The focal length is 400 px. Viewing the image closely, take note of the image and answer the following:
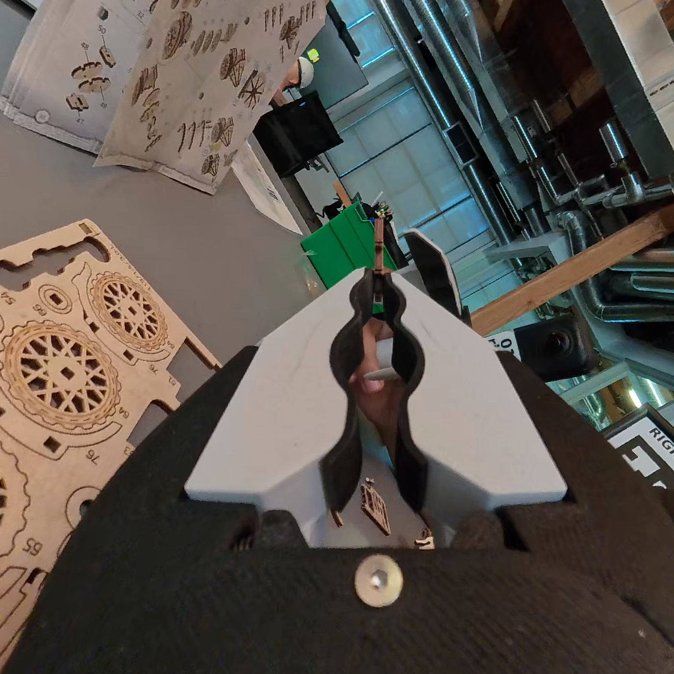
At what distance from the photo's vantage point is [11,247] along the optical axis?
0.13m

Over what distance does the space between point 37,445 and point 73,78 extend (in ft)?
0.48

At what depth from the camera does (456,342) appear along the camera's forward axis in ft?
0.31

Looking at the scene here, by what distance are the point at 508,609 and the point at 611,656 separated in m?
0.01

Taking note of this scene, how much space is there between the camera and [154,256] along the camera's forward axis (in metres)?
0.20

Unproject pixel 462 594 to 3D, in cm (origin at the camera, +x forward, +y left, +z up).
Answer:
(5.0, -1.6, -3.1)

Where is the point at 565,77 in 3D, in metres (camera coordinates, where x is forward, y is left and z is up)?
(3.598, -2.367, 2.667)

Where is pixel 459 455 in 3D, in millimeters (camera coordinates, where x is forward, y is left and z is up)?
(70, -23, -21)

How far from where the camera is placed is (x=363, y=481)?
11.90 inches

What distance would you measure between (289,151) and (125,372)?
3.46m

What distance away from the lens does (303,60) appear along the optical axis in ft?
9.85

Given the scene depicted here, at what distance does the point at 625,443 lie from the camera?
852 mm

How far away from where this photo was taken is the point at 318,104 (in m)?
2.98

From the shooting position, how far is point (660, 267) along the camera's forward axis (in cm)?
248.1

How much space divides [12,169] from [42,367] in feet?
0.26

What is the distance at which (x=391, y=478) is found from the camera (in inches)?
14.59
